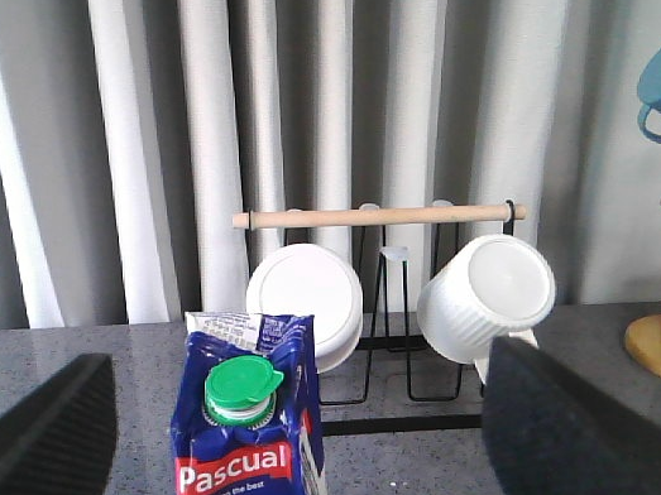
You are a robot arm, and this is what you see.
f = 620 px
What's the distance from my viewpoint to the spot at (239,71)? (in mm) 592 millimeters.
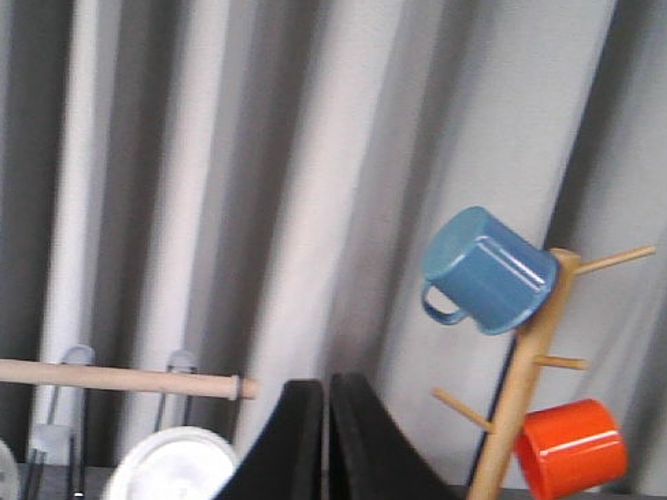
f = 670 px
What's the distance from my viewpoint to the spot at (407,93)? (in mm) 557 millimeters.
